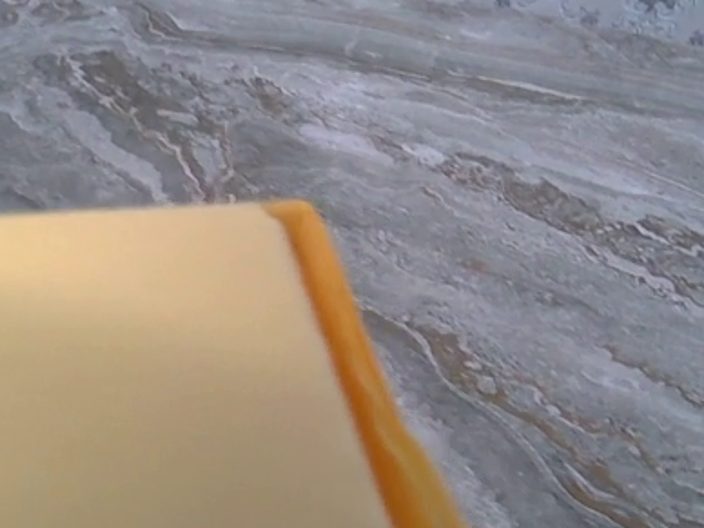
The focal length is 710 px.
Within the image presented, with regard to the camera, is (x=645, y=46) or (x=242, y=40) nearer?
(x=242, y=40)

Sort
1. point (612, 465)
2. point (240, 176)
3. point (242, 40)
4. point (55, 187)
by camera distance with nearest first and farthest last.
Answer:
point (612, 465), point (55, 187), point (240, 176), point (242, 40)

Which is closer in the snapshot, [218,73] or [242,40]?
[218,73]

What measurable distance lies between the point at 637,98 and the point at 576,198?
11.2 cm

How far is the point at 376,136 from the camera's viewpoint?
0.276m

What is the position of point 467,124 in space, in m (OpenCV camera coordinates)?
(0.047, -0.057, 0.299)

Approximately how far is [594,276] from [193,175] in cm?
13.4

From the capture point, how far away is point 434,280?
0.215 meters

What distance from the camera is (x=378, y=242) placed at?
224 mm

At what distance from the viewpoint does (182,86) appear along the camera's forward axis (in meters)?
0.283

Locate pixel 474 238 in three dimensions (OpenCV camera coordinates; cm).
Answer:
(3.9, -0.8, 23.5)

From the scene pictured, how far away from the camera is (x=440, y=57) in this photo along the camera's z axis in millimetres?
349

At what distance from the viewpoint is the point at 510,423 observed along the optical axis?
0.177 meters

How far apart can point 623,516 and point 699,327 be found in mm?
82

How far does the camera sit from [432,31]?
373 millimetres

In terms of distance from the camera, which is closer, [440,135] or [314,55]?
[440,135]

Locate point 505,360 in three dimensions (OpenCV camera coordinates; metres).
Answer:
(0.041, 0.026, 0.194)

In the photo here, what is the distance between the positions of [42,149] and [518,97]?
0.206m

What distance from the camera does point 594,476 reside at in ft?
0.556

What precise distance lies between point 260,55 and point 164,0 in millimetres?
73

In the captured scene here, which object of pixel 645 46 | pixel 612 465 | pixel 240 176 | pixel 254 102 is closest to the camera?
pixel 612 465

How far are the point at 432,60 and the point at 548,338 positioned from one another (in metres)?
0.183

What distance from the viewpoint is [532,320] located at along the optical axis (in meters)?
0.209
